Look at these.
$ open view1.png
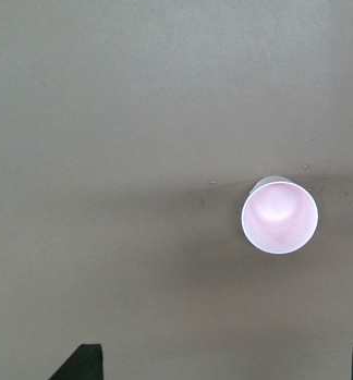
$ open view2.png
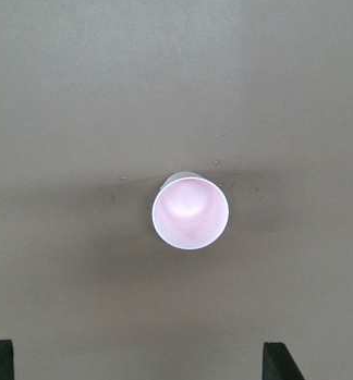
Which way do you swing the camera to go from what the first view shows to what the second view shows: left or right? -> right
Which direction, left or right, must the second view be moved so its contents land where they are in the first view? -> right
